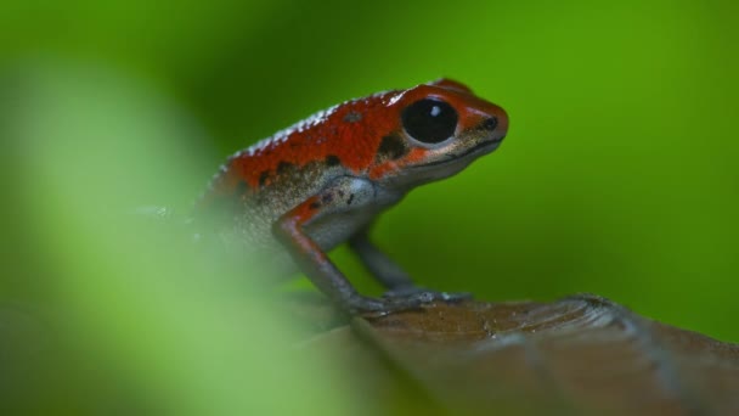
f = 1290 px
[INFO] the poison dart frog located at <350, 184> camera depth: 0.075 m.
